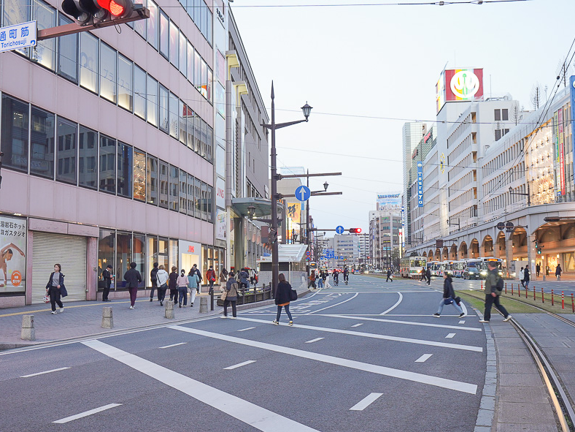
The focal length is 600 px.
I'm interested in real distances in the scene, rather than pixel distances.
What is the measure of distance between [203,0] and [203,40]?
10.6 ft

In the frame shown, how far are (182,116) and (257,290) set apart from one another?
13.5m

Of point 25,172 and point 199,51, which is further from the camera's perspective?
point 199,51

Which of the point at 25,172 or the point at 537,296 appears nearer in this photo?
the point at 25,172

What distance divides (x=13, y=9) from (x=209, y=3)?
26.1 m

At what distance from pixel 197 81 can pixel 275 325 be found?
27.6 metres

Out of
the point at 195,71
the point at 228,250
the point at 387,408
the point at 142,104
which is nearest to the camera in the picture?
the point at 387,408

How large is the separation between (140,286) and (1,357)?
65.5 feet

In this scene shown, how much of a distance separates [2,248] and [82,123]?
7.22 m

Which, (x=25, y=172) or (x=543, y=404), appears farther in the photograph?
(x=25, y=172)

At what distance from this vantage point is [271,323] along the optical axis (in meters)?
18.8

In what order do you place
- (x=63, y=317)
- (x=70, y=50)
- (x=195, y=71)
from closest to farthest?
(x=63, y=317) → (x=70, y=50) → (x=195, y=71)

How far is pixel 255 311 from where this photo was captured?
966 inches

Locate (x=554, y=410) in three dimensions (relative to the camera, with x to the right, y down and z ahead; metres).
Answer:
(2.99, 2.17, 6.81)

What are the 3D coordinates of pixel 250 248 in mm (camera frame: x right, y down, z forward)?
(-4127, 3659, 66450)

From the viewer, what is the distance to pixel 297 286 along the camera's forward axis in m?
53.0

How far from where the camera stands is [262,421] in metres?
6.39

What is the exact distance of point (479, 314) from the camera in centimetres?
2191

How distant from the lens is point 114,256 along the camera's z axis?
28.0 m

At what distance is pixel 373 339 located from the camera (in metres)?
14.1

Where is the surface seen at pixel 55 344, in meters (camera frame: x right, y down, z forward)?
(-5.27, 2.92, 13.38)

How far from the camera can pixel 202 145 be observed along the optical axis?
4263cm

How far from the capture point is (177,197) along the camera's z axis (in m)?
36.8
